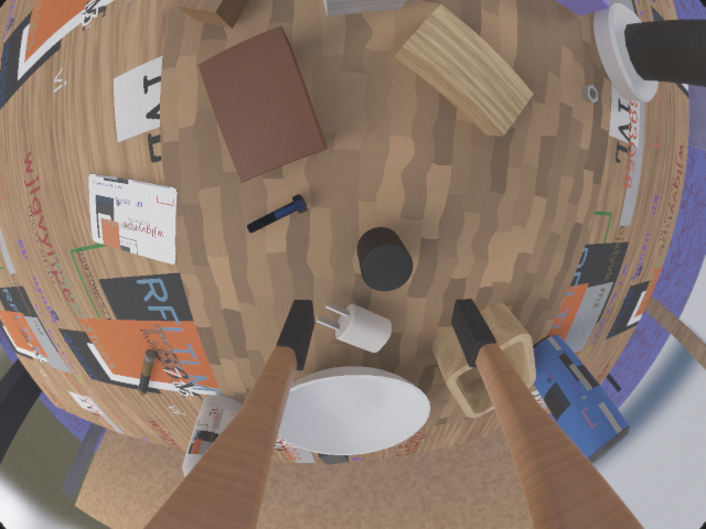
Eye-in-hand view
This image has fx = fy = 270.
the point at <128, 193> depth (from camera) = 133 mm
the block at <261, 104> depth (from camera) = 98 mm
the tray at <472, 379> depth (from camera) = 232 mm
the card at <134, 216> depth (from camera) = 140 mm
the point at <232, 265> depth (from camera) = 163 mm
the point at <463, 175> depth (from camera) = 147 mm
